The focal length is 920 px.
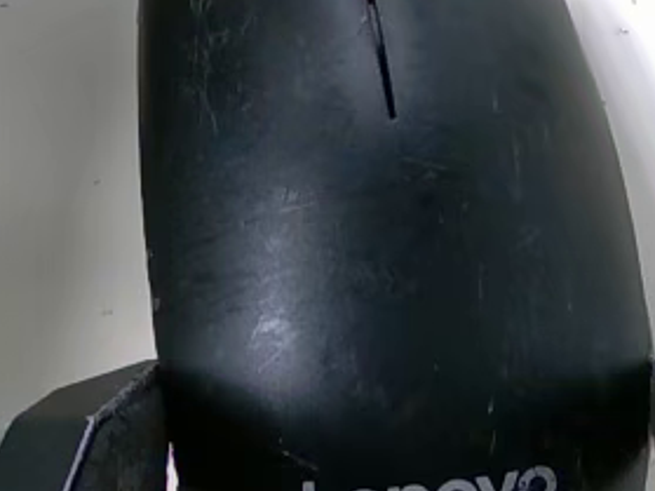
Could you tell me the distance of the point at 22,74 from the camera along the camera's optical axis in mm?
141

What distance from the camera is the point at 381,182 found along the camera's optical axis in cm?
9.5

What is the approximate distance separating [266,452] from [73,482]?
0.082 ft

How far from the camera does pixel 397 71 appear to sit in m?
0.102

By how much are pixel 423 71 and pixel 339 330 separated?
0.104ft

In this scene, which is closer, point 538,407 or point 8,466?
point 8,466

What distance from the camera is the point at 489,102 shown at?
10.3 centimetres

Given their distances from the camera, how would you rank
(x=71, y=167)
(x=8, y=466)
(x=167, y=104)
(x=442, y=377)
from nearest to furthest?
(x=8, y=466) < (x=442, y=377) < (x=167, y=104) < (x=71, y=167)

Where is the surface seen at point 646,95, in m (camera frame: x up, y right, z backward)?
(0.022, 0.048, -0.141)

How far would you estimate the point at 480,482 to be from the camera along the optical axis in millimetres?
85

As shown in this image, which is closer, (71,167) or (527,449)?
(527,449)

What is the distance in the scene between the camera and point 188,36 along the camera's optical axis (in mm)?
111

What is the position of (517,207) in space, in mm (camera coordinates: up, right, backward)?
(4, 20, -96)

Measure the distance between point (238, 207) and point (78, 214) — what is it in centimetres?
4.5

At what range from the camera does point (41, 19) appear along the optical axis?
145mm

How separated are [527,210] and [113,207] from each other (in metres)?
0.063

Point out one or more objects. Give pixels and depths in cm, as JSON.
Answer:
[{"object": "mouse cover", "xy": [390, 313], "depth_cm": 8.9}]

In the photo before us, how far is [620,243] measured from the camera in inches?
4.07
